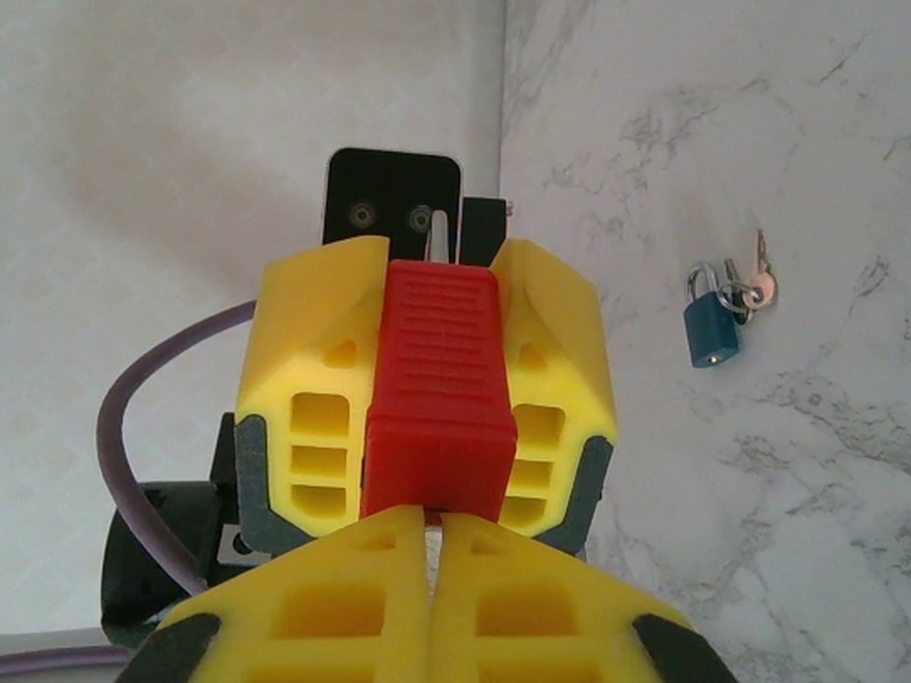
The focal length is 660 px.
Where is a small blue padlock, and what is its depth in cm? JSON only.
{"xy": [710, 323], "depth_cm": 26.0}
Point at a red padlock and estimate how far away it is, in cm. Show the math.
Location: (439, 370)
Endpoints: (374, 388), (508, 397)
Size in pixels = √((508 - 374)² + (397 - 388)²) = 134 px
Physical size ≈ 1.9 cm
Distance from the camera = focal length × physical size / size in pixels = 660 × 1.9 / 134 = 9.4 cm
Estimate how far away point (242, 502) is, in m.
0.130
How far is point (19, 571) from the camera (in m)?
0.633
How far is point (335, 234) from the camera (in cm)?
20.0
